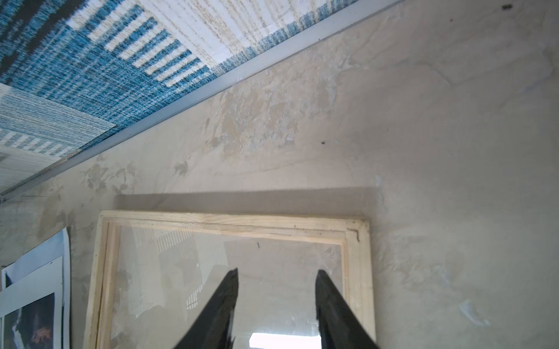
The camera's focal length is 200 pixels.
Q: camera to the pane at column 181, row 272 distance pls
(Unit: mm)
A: The camera is 218 mm from the pane at column 181, row 272.
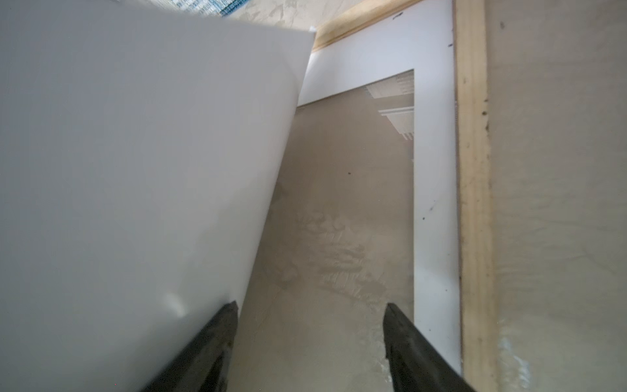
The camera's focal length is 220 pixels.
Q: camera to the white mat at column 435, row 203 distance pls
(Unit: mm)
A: The camera is 152 mm from the white mat at column 435, row 203.
